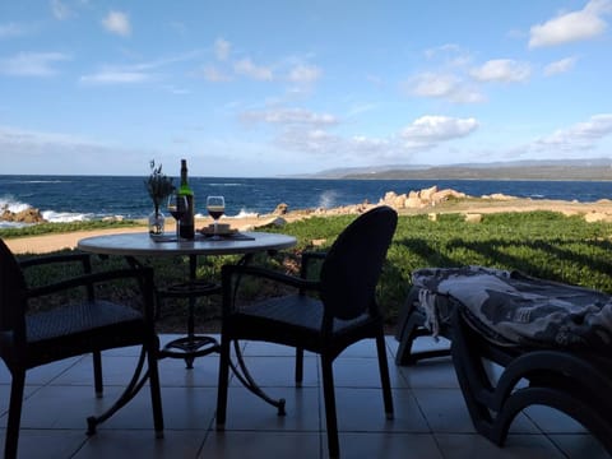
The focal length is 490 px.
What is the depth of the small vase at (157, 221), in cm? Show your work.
Edge pixels: (154, 211), (154, 235)
Real size ≈ 11.7 cm
Size in pixels = 235 - 211 = 24 px
Distance from the camera = focal length · real size / size in pixels = 490 · 11.7 / 24 = 238.9 cm
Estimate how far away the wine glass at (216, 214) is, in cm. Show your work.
Edge pixels: (215, 196), (215, 234)
Real size ≈ 19.7 cm
Size in pixels = 234 - 196 = 38 px
Distance from the camera = focal length · real size / size in pixels = 490 · 19.7 / 38 = 254.0 cm
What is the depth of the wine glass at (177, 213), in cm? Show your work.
Edge pixels: (183, 196), (176, 236)
Real size ≈ 19.1 cm
Size in pixels = √((183 - 176)² + (236 - 196)²) = 41 px
Distance from the camera = focal length · real size / size in pixels = 490 · 19.1 / 41 = 228.3 cm
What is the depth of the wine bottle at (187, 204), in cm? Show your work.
Edge pixels: (185, 159), (186, 239)
Real size ≈ 37.5 cm
Size in pixels = √((186 - 185)² + (239 - 159)²) = 80 px
Distance from the camera = focal length · real size / size in pixels = 490 · 37.5 / 80 = 229.7 cm
